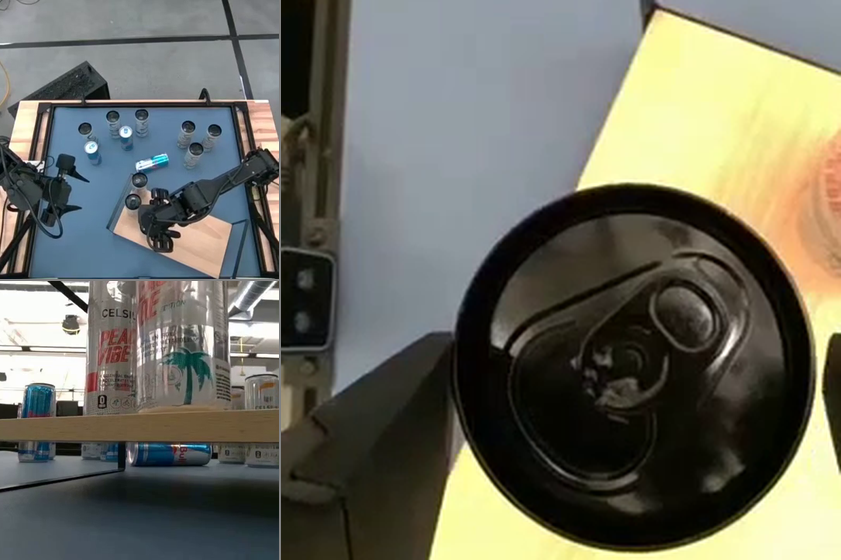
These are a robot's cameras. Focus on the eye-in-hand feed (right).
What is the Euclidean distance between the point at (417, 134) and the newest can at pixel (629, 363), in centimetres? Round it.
Somewhere around 25 cm.
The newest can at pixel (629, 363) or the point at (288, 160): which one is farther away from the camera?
The point at (288, 160) lies farther out.
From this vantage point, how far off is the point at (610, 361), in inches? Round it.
Its depth is about 4 in.
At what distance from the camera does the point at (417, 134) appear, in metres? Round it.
It's roughly 0.33 m from the lens.
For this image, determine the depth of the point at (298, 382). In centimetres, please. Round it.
It's 32 cm away.
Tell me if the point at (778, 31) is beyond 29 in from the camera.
no
